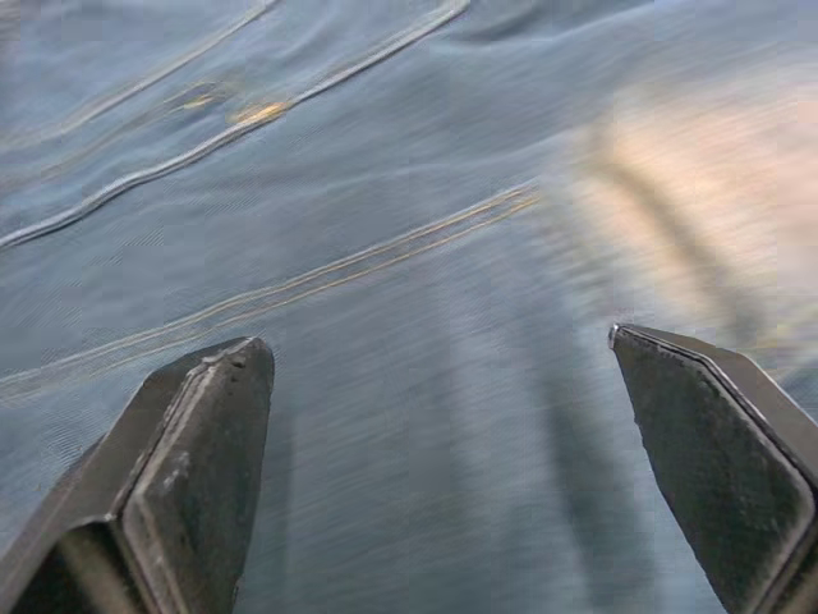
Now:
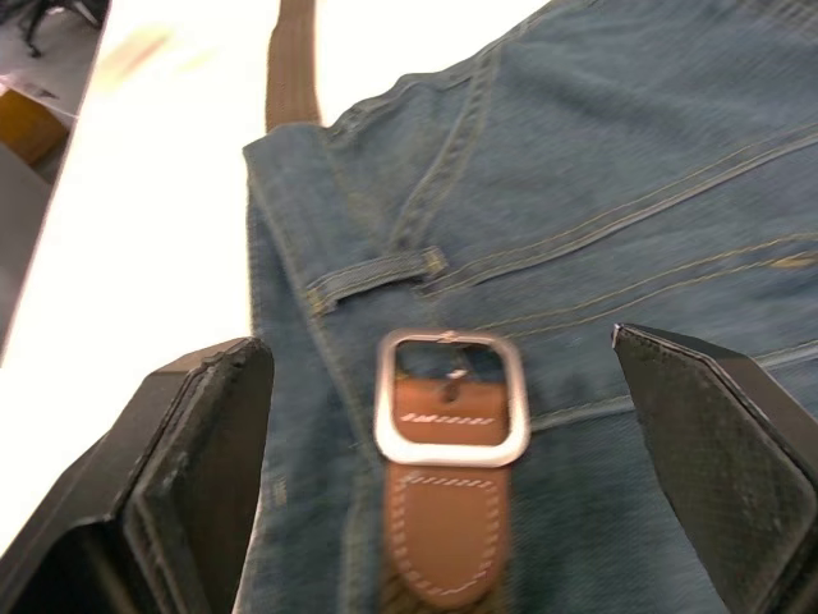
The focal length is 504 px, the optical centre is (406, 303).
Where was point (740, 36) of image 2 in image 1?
out of view
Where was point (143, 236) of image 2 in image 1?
out of view
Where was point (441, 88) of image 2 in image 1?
out of view
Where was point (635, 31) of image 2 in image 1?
out of view
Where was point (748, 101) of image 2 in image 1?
out of view
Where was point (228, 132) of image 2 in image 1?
out of view
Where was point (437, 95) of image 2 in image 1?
out of view
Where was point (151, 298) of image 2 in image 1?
out of view
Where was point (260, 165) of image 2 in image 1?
out of view
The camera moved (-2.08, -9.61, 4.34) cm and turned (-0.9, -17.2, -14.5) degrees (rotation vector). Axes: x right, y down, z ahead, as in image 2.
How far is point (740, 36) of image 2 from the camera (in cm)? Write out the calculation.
Match in image 1: out of view, so can't triangulate
Depth by eye ≈ 21.9 cm
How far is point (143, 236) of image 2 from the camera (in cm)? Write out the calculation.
Match in image 1: out of view, so can't triangulate
Depth by eye ≈ 25.5 cm
